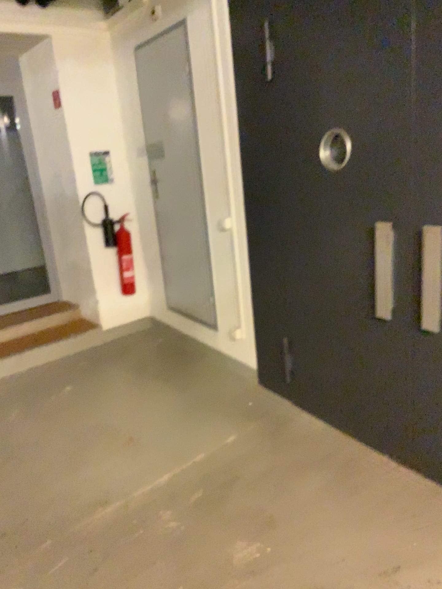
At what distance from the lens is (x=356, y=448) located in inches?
104

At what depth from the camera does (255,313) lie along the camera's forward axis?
3.31 metres

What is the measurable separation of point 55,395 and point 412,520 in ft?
8.21

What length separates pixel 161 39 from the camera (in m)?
3.53

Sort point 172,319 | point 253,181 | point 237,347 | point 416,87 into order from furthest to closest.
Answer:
1. point 172,319
2. point 237,347
3. point 253,181
4. point 416,87

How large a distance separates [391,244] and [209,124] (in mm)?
1590

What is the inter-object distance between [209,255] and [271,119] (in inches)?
45.6

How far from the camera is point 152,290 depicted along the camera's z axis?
4.49 metres

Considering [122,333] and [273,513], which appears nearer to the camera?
[273,513]

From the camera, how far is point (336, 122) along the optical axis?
2357mm

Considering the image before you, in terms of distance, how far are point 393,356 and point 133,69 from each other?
3098 mm

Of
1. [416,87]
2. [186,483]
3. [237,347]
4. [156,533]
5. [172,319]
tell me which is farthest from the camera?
[172,319]

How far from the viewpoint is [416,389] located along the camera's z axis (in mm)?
2305

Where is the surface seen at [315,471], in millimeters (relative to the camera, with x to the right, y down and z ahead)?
(480, 925, 2498)

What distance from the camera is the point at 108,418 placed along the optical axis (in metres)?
3.21

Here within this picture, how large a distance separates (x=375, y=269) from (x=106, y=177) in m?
2.84

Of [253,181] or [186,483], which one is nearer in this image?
[186,483]

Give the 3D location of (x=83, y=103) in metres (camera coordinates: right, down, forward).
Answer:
(-1.15, -1.55, 4.17)

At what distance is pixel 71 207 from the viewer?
4.54 m

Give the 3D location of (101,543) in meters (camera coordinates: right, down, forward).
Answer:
(-0.51, 1.10, 2.14)

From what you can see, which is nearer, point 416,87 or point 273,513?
point 416,87

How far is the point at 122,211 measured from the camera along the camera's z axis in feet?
15.0

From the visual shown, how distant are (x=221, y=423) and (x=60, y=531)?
3.66 ft
